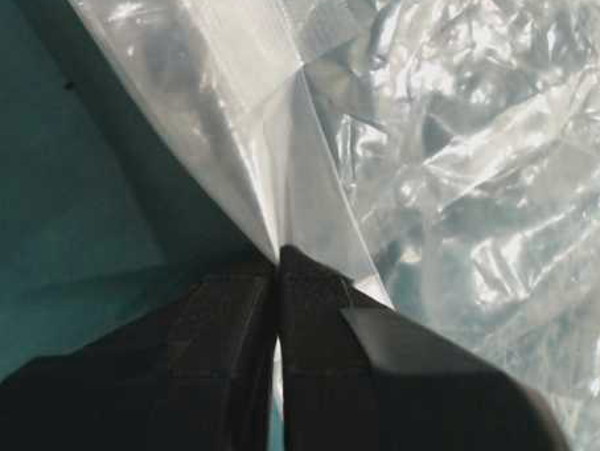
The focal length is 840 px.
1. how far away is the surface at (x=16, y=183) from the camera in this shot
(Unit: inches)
4.7 inches
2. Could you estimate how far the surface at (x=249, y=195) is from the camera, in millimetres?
152 millimetres
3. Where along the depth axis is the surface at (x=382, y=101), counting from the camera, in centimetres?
16.2 centimetres
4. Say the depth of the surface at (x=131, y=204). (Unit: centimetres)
12.8 centimetres
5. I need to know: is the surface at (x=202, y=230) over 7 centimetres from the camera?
yep
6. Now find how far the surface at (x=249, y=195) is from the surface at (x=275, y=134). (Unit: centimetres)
1.3 centimetres
